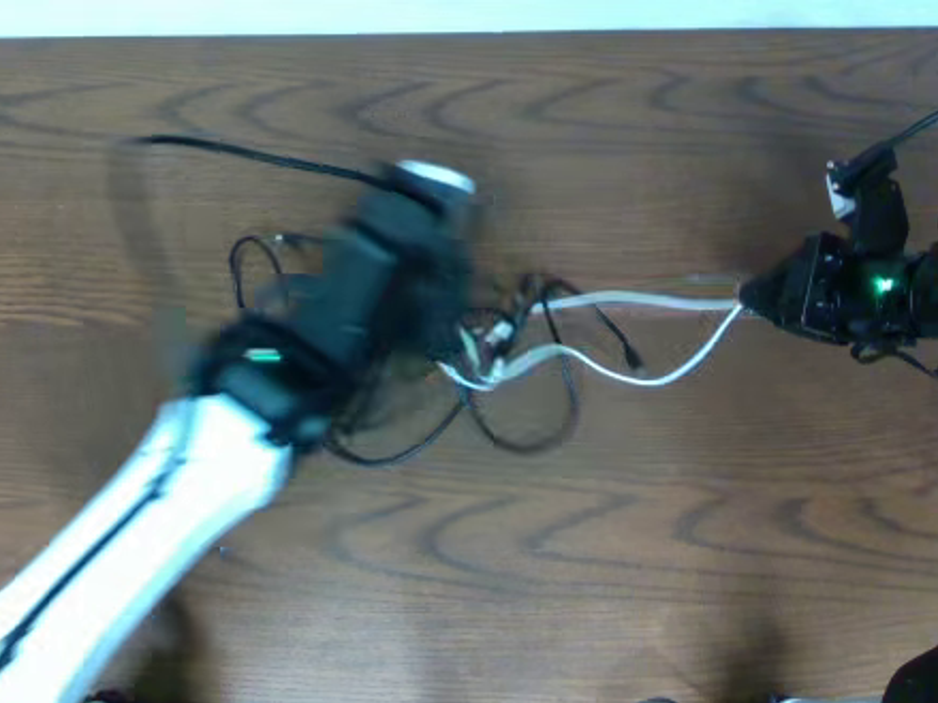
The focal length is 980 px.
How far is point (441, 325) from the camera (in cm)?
66.7
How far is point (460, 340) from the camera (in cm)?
66.5
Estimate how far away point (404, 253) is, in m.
0.538
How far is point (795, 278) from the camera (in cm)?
73.0
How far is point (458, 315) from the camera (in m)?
0.658
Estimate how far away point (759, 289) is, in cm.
74.9
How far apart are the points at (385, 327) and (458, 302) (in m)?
0.079
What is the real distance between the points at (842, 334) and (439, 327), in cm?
27.9
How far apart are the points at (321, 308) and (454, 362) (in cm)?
14.9
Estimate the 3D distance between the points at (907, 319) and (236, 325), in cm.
42.3
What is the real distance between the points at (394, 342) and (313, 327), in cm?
6.4
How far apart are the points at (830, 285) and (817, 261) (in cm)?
2.1
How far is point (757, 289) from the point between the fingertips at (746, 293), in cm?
1.6
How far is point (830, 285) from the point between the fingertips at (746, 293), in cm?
10.3
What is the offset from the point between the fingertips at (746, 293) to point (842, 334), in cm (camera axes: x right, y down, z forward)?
3.0, 3.7, -9.2
